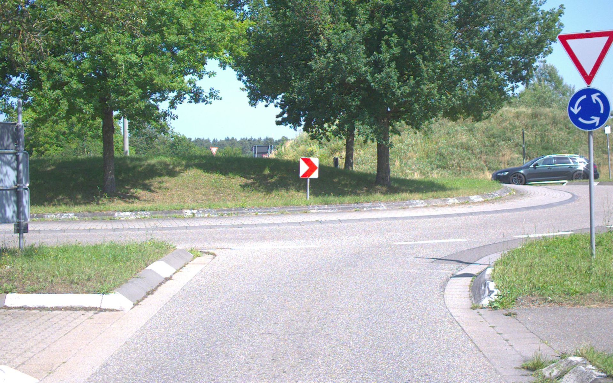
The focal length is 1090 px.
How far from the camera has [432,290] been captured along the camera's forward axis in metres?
13.2

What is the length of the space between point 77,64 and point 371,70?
305 inches

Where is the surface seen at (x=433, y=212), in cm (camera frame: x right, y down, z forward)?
(308, 60, 2615)

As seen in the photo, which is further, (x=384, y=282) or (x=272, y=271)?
(x=272, y=271)

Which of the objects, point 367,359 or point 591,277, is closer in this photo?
point 367,359

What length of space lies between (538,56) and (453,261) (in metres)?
15.8

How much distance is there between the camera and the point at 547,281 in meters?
12.6

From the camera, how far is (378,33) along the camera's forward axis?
29285 mm

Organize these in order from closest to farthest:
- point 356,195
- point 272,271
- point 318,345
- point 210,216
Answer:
point 318,345 → point 272,271 → point 210,216 → point 356,195

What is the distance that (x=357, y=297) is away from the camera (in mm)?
12532

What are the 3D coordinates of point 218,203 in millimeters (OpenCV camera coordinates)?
(-2016, 364, 25690)

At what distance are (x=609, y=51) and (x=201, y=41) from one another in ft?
45.2

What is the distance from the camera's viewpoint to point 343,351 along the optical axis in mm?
9129

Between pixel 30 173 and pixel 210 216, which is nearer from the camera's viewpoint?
pixel 30 173

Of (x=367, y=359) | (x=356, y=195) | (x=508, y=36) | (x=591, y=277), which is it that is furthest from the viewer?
(x=508, y=36)

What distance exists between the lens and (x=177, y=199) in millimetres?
27771

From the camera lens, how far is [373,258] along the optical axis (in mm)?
17117

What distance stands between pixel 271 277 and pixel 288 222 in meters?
9.00

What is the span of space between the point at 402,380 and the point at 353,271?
719cm

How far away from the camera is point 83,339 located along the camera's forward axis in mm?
9606

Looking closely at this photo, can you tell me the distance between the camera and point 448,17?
28.0 m

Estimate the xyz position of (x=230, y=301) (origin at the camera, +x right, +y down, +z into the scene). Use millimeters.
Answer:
(-818, 1252, 12072)

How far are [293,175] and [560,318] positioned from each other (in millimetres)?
20717
